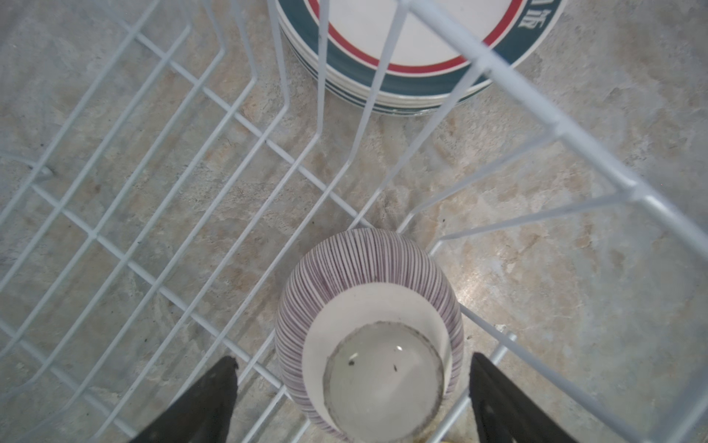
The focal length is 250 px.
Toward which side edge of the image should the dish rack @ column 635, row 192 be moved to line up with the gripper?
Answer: left
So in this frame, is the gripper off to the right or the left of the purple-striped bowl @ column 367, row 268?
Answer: left
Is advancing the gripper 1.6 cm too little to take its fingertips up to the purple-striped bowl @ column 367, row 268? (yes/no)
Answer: yes
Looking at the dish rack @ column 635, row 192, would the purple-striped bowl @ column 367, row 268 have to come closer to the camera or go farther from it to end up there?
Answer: closer
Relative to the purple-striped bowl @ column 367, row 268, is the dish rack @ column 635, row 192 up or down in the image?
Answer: up
